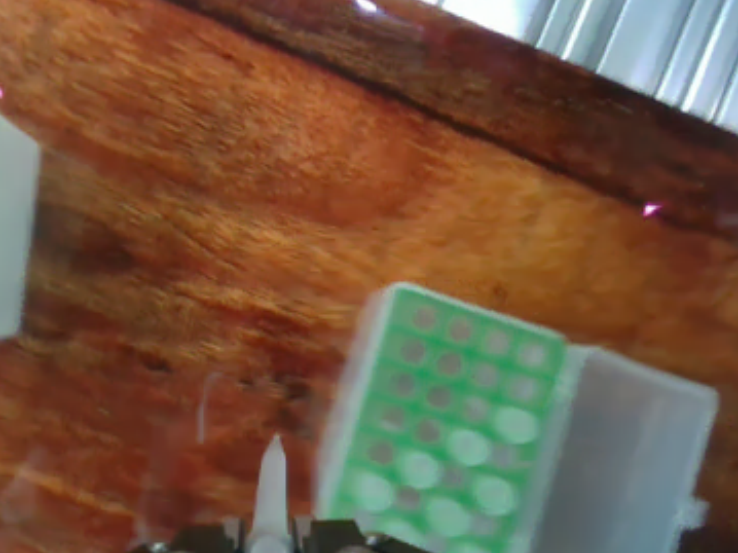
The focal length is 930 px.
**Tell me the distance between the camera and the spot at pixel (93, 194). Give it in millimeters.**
560 mm.

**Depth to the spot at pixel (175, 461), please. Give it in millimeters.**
565 mm.

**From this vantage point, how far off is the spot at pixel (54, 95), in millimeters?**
558 mm.

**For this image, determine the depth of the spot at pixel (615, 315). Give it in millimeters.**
593 mm.

